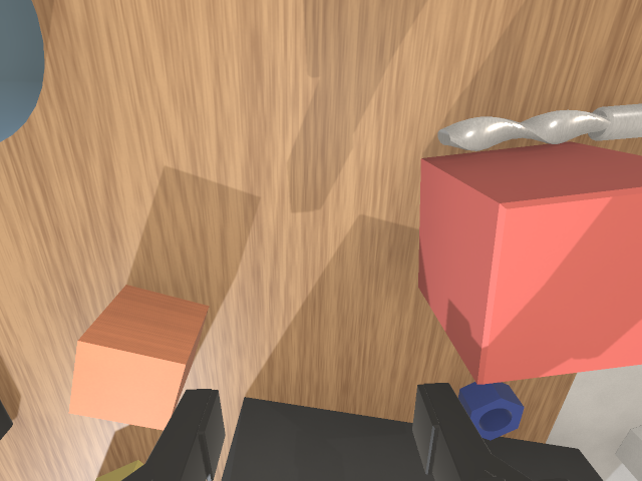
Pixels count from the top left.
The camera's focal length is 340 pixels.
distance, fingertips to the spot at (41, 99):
13.4cm
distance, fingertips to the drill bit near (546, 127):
12.0cm
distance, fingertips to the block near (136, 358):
6.2cm
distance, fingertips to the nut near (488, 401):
9.7cm
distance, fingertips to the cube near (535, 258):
7.8cm
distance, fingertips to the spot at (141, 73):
12.1cm
